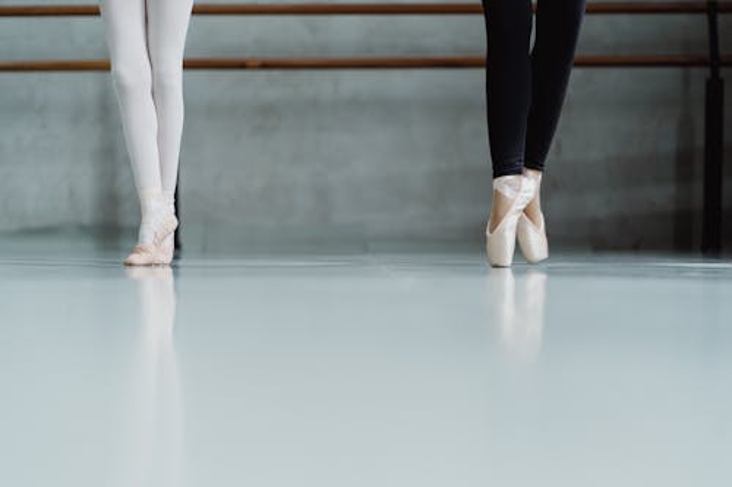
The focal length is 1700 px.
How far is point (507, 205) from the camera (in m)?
3.920
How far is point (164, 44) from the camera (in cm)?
433.2
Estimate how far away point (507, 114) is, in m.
3.887
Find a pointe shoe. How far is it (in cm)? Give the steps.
Location: (510, 218)
Opposite edges: (495, 266), (520, 176)
Apparent size = √((520 − 495)² + (266 − 176)²) = 93 px
Physical size ≈ 22.0 cm
Depth = focal length × physical size ÷ apparent size = 1700 × 22.0 ÷ 93 = 402.2 cm
